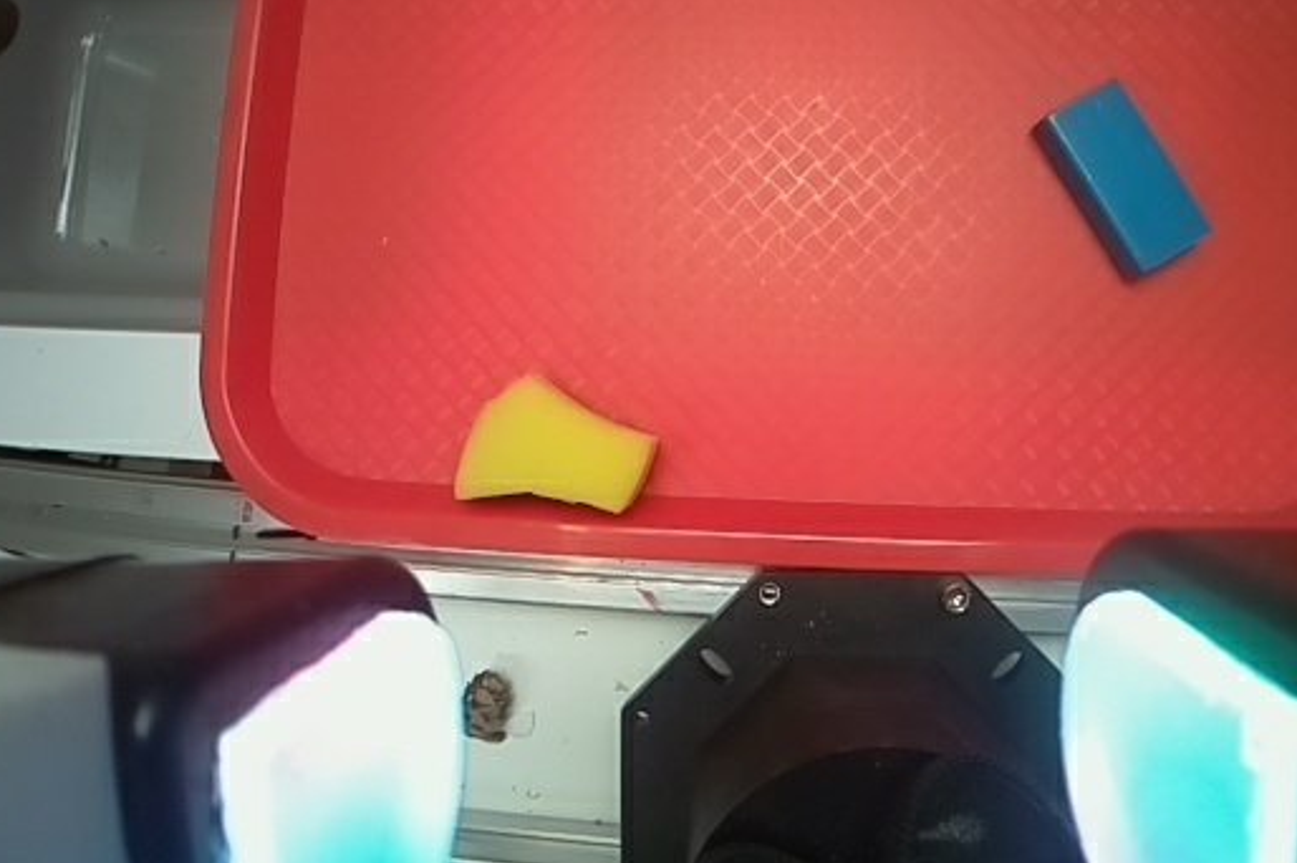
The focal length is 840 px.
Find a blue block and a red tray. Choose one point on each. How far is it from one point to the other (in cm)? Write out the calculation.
Blue block: pixel (1126, 180), depth ≈ 27.3 cm
Red tray: pixel (727, 488), depth ≈ 28.3 cm
Gap across the image ≈ 16.8 cm
Depth gap = 28.3 - 27.3 = 1.0 cm
Straight-line distance = √(gap across the image² + depth gap²) = √(16.8² + 1.0²) = 16.8 cm
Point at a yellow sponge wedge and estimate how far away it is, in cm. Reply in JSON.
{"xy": [553, 445], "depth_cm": 26.5}
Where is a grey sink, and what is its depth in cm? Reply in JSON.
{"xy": [82, 122], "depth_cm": 31.5}
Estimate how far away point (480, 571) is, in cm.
29.0
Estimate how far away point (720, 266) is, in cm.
29.0
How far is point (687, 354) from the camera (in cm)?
28.8
